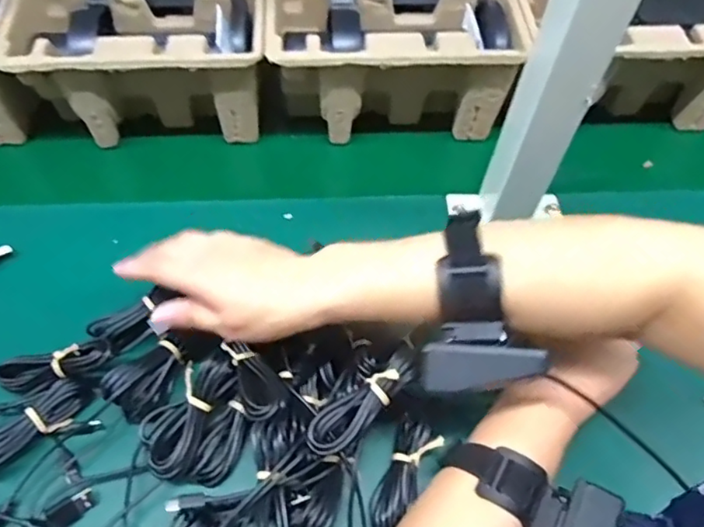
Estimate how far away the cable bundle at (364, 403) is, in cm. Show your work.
Opposite edges: (307, 447), (412, 362)
Real size ≈ 8.4 cm
Apparent size = √((412 - 307)² + (447 - 362)²) = 135 px
Focal length ≈ 580 px
Depth = focal length × real size / apparent size = 580 × 8.4 / 135 = 36.1 cm
